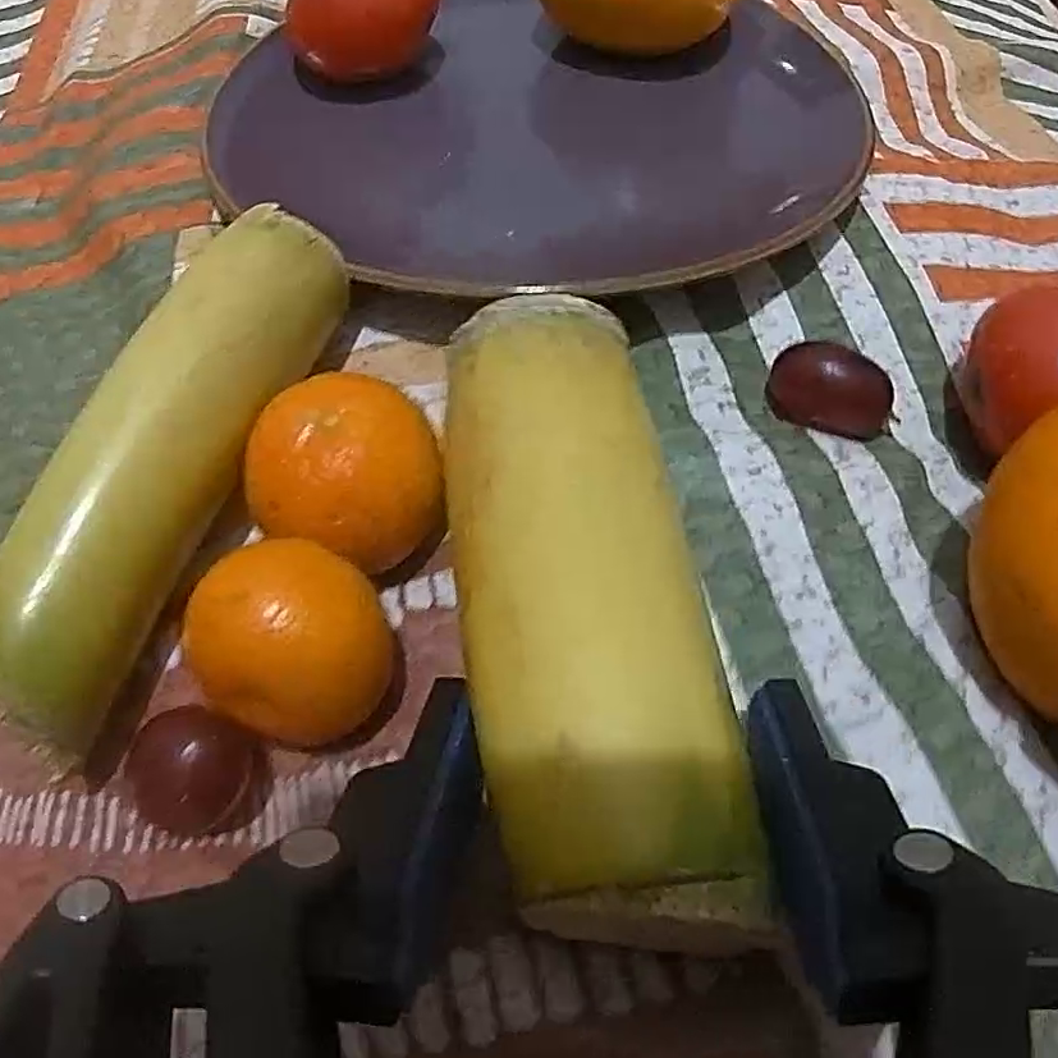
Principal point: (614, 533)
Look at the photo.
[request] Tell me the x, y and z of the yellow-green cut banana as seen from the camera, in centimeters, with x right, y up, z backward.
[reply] (-0.5, -1.3, -10.5)
